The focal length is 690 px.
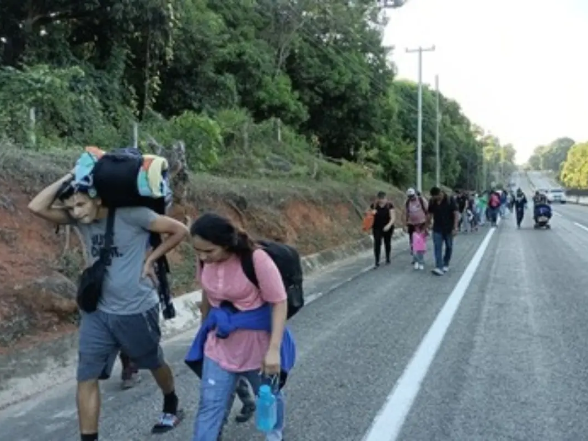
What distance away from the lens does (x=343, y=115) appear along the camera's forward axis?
3702cm

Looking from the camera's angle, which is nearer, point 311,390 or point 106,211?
point 106,211

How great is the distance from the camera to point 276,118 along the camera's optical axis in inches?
1144

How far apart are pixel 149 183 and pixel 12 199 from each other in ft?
16.1

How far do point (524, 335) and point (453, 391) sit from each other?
2.52 meters

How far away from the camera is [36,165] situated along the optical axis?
29.6 feet

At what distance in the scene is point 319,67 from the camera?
34.8 meters

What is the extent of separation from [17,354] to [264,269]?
341cm

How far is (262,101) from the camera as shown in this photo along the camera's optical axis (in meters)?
29.3

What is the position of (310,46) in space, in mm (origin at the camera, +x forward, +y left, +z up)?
(35058, -841, 8868)

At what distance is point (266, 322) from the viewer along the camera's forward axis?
3.67 metres

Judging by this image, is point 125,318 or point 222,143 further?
point 222,143

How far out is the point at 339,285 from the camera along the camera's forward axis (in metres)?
12.4

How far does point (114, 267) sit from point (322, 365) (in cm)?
293

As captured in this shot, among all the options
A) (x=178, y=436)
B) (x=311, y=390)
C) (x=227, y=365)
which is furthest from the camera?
(x=311, y=390)

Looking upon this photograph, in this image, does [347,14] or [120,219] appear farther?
[347,14]

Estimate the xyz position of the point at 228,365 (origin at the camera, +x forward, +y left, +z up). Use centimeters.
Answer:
(367, 35, -77)

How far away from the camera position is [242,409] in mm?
4940

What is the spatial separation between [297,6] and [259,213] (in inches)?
783

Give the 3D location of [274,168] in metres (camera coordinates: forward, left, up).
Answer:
(20.88, 0.58, 1.58)

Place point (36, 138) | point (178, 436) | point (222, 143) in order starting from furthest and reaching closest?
point (222, 143), point (36, 138), point (178, 436)

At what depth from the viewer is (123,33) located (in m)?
18.8

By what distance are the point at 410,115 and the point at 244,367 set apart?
5967 cm
